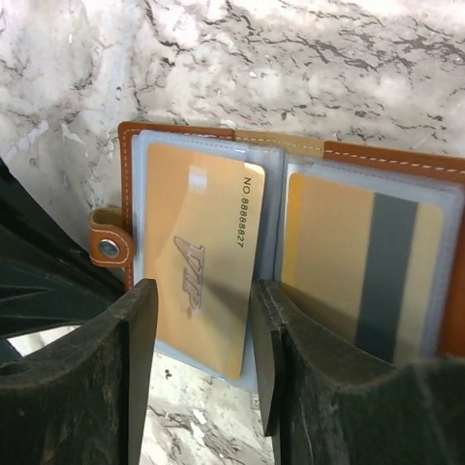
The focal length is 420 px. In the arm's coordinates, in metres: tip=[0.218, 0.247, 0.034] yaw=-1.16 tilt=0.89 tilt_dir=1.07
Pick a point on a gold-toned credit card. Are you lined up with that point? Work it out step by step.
Gold-toned credit card: at (204, 188)
Where the gripper would land if lowered vertically: (223, 278)
Gap right in the image ≈ -0.007 m
Gap up in the image ≈ 0.035 m
Image right, in the arm's axes = (cos(yaw), sin(yaw)) = (cos(-1.16), sin(-1.16)) = (0.399, -0.917)
Image up, in the arm's axes = (-sin(yaw), cos(yaw)) = (0.917, 0.399)
Move = gap right · image right + gap up · image up = -0.007 · (0.399, -0.917) + 0.035 · (0.917, 0.399) = (0.029, 0.020) m
New position = tip + move = (0.218, 0.247) + (0.029, 0.020) = (0.247, 0.267) m
Length of the move = √(0.029² + 0.020²) = 0.035 m
Lined up (within 0.02 m)? 0.035 ≥ 0.02, so no
